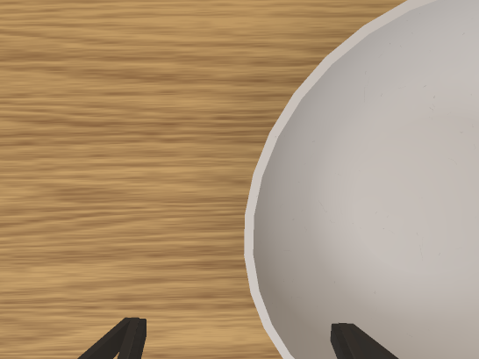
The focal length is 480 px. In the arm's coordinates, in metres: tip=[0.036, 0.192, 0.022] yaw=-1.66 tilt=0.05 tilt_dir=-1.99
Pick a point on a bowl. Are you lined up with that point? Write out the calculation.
Bowl: pixel (376, 190)
Spot straight below the gripper: (218, 204)
Error right in the image: about 0.063 m
Error up in the image: about 0.008 m
Image right, in the arm's axes = (cos(yaw), sin(yaw)) = (cos(-1.66), sin(-1.66)) = (-0.089, -0.996)
Image up, in the arm's axes = (-sin(yaw), cos(yaw)) = (0.996, -0.089)
Move = error right * image right + error up * image up = 0.063 * (-0.089, -0.996) + 0.008 * (0.996, -0.089) = (0.002, -0.063) m
Goal = tip + move = (0.036, 0.192) + (0.002, -0.063) = (0.038, 0.129) m
Distance to move = sqrt(0.002^2 + (-0.063)^2) = 0.063 m
Lined up (within 0.02 m)? 0.063 >= 0.02, so no
